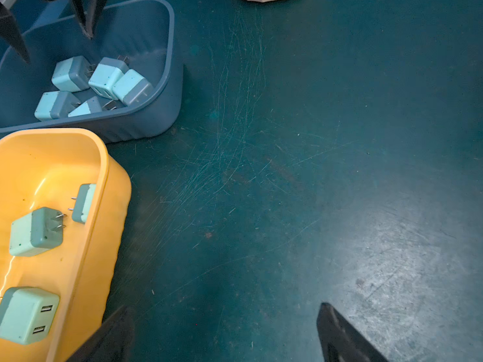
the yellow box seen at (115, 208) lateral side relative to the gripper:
left
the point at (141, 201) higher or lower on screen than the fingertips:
higher
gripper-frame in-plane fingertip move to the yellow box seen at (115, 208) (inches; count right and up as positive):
-4.2, -1.3
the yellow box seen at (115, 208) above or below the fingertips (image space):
above
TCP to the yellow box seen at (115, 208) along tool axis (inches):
4.5
